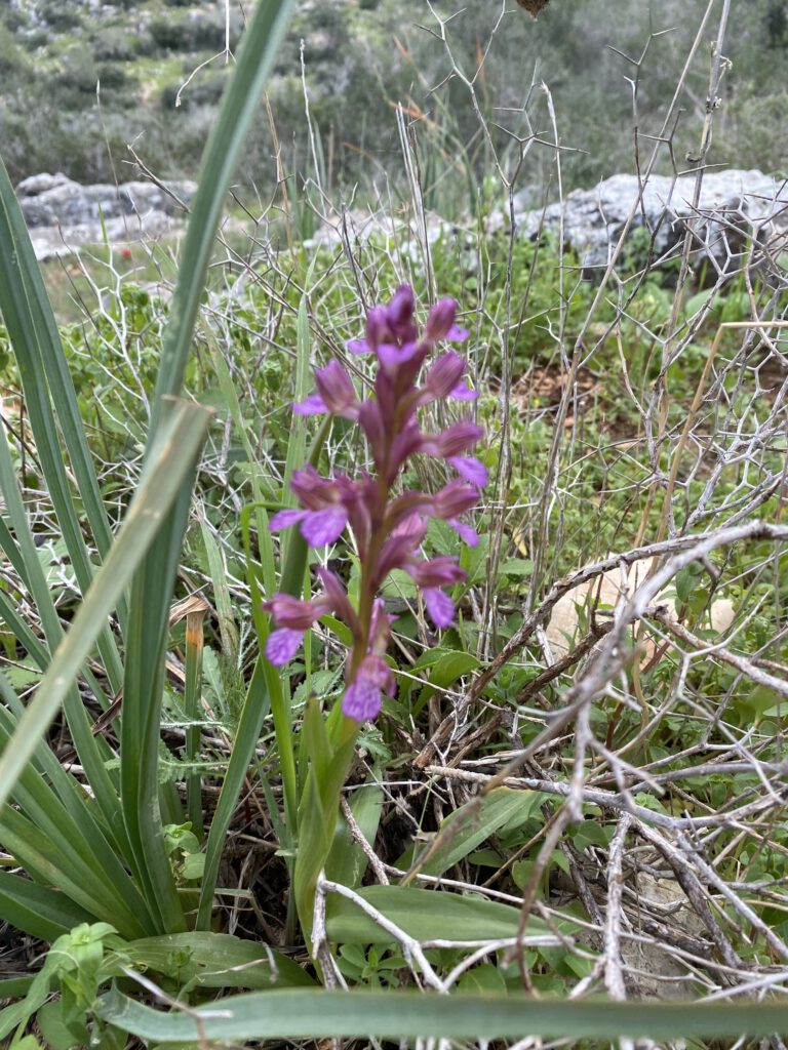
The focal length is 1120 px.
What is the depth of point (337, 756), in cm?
27.4
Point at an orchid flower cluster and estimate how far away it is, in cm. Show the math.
Location: (381, 495)
Edge pixels: (343, 710), (411, 291)
Span in the image = sqrt((411 - 343)^2 + (710 - 291)^2) = 424 px
Actual span ≈ 9.6 cm
Distance from the camera = focal length * actual span / span in the image = 1120 * 9.6 / 424 = 25.4 cm
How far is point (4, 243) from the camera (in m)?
0.287
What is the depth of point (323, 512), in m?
0.250
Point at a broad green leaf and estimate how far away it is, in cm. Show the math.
Location: (421, 916)
Edge pixels: (325, 914), (540, 920)
Span in the image = sqrt((540 - 325)^2 + (920 - 914)^2) = 215 px
Actual span ≈ 5.5 cm
Distance from the camera = focal length * actual span / span in the image = 1120 * 5.5 / 215 = 28.7 cm
